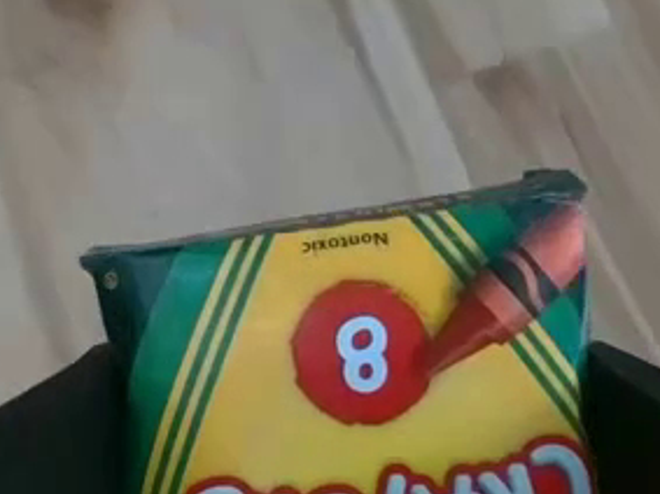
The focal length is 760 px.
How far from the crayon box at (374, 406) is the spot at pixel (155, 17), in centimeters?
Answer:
Close to 11.4cm.
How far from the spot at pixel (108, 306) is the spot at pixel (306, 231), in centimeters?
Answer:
Close to 2.7cm.
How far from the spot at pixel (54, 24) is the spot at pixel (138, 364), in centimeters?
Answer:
Close to 10.8cm.
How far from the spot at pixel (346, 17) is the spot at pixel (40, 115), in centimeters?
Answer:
Close to 7.1cm.
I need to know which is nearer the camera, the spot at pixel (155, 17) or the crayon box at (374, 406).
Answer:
The crayon box at (374, 406) is closer to the camera.
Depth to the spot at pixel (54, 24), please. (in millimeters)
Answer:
I'd say 167mm.
